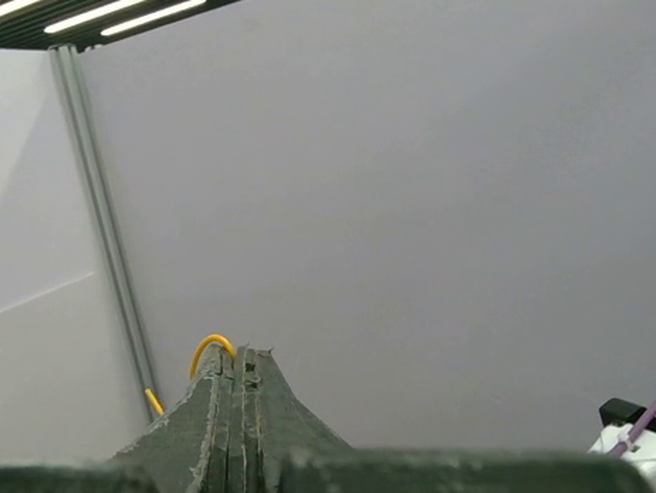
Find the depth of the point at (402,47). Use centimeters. 81.1 centimeters.
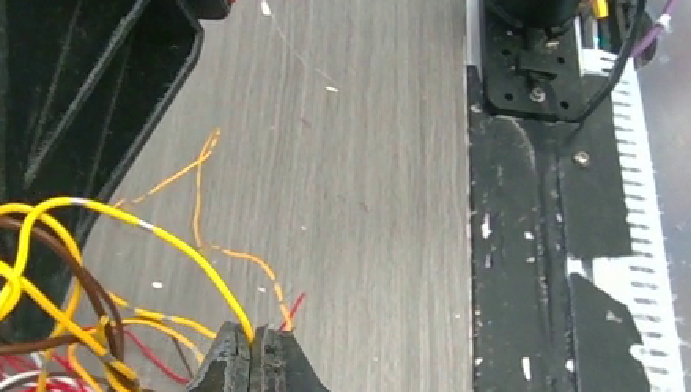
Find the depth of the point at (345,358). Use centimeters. 39.2 centimeters.
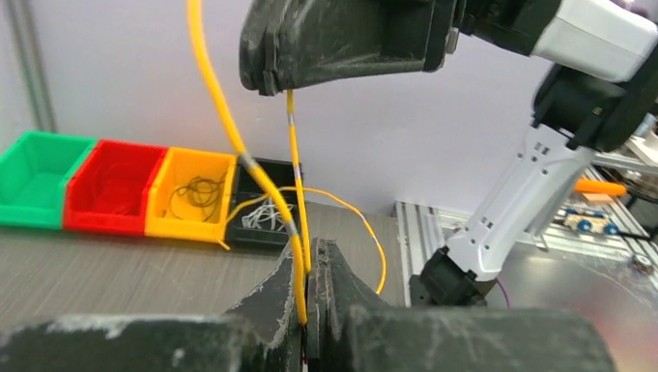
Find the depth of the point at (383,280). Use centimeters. 69.5 centimeters.
